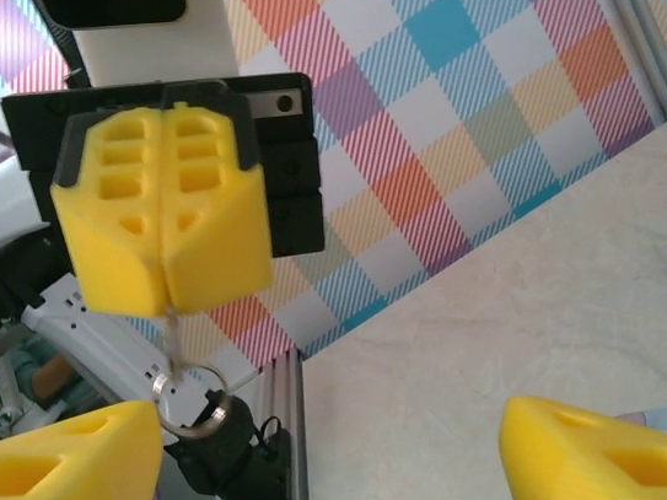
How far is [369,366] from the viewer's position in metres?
0.667

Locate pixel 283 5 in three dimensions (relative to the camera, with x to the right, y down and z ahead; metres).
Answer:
(-0.073, -0.352, 0.683)

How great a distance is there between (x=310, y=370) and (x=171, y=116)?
0.661m

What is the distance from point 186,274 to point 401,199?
0.712m

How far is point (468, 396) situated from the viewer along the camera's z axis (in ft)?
1.676

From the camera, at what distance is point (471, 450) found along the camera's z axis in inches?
17.85

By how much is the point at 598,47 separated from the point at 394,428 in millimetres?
652

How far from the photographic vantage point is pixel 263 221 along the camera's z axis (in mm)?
121

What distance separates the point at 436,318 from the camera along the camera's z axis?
2.185 ft

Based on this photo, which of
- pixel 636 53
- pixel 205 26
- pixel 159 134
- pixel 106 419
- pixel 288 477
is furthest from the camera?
pixel 636 53

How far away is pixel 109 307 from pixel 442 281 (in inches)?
25.94

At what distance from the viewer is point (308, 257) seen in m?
0.811

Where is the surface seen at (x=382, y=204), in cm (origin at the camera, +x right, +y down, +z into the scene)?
(8.0, -7.5, 79.4)

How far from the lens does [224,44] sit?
16.2 cm

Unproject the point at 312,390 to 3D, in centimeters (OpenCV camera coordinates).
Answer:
(-3.1, 20.3, 70.5)

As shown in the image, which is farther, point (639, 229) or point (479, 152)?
point (479, 152)

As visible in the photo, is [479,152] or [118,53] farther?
[479,152]

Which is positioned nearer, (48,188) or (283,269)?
(48,188)

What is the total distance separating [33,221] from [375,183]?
0.517 meters

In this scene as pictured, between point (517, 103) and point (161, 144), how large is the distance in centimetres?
74.9

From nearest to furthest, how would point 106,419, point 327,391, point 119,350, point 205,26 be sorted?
point 106,419, point 205,26, point 119,350, point 327,391

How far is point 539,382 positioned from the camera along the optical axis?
469 millimetres

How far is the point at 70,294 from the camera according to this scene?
0.451 metres
